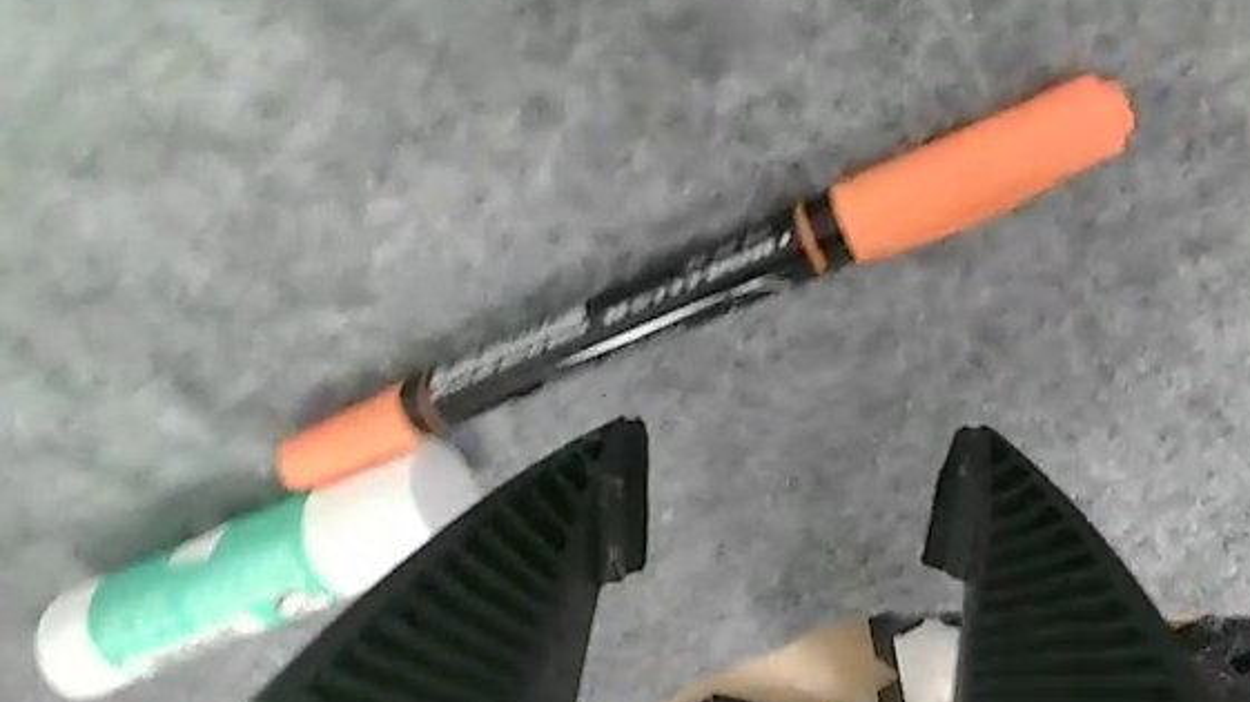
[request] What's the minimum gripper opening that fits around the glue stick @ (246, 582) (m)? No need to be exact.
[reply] 0.02
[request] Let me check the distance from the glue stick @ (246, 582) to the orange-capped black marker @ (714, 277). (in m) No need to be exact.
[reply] 0.09
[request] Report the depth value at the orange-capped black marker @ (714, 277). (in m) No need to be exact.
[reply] 0.15
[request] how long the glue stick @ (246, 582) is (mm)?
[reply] 84
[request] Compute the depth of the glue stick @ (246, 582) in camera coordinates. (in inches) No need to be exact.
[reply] 6
